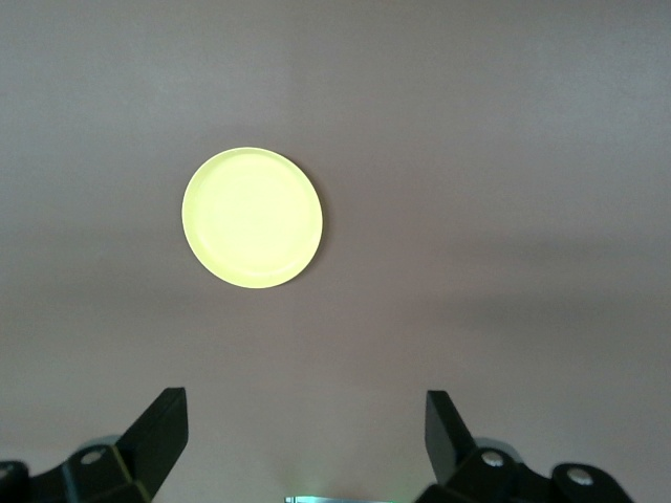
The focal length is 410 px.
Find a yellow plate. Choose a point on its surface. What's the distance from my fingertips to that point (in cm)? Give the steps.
Where the fingertips would meet: pixel (311, 400), depth ≈ 16.4 cm
Yellow plate: pixel (250, 209), depth ≈ 53.9 cm
Forward = object depth − fingertip depth = 53.9 − 16.4 = 37.5 cm
Right of the fingertips ≈ -10.6 cm
Down from the fingertips ≈ -11.8 cm
Straight-line distance = √(forward² + right² + down²) = √(37.5² + (-10.6)² + (-11.8)²) = 40.7 cm
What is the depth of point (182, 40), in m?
0.493
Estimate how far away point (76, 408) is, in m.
0.641
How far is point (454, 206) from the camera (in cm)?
51.8
